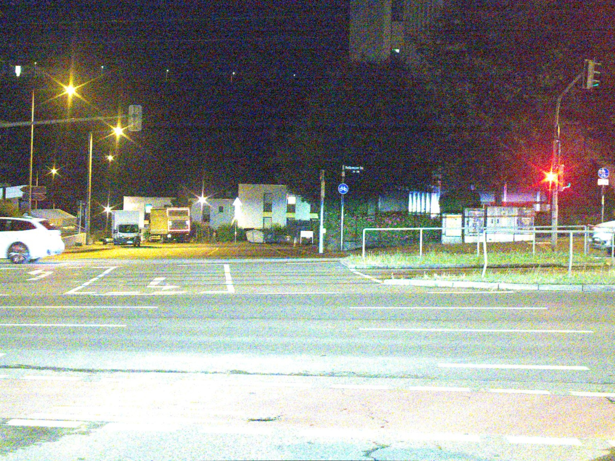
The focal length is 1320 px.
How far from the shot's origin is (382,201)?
200ft

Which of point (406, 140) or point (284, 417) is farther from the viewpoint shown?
point (406, 140)

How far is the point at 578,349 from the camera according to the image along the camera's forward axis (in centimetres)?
1519

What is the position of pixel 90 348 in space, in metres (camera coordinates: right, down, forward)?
(-2.40, 1.30, 14.53)

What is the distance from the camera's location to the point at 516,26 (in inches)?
2054

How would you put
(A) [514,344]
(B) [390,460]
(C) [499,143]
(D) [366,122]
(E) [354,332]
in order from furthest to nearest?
1. (D) [366,122]
2. (C) [499,143]
3. (E) [354,332]
4. (A) [514,344]
5. (B) [390,460]

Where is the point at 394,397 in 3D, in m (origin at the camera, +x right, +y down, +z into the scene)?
(0.74, 1.41, 11.19)

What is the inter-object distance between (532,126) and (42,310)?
3401 cm

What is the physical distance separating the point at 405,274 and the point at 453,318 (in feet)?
37.1

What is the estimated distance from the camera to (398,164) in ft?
191

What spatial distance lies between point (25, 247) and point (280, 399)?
30.1 meters

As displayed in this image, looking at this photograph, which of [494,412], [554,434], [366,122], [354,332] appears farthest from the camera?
[366,122]

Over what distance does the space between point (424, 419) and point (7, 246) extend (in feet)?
103

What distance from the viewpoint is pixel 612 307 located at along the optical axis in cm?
2037

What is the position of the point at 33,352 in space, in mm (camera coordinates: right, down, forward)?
(-2947, 1303, 14162)

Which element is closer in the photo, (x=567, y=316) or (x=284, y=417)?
(x=284, y=417)

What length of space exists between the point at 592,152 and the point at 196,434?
54968 mm

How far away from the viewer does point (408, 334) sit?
16.6 m

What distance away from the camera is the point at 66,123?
5238 cm

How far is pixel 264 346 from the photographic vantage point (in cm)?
1504

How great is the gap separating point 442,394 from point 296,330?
5595 millimetres

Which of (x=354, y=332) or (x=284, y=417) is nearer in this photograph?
(x=284, y=417)

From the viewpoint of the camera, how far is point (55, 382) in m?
11.8
